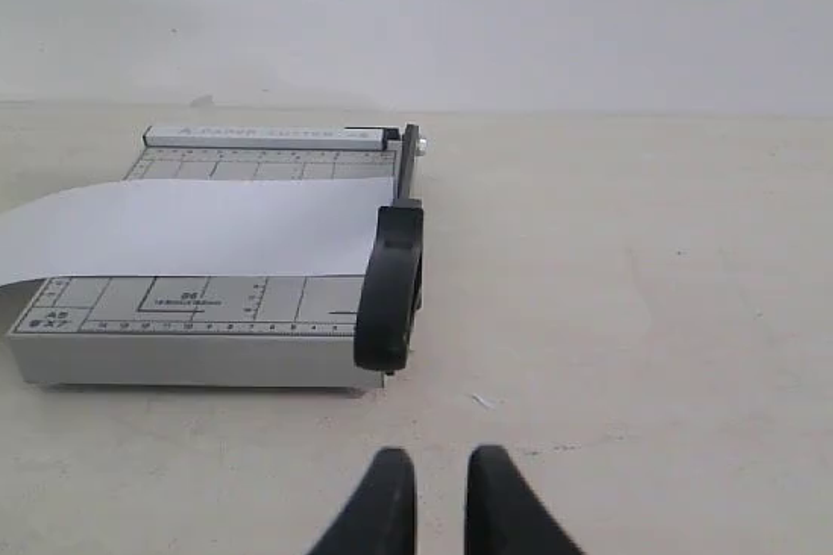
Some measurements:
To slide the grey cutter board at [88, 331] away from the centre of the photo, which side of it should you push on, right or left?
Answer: right
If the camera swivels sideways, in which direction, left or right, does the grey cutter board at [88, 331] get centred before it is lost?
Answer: left
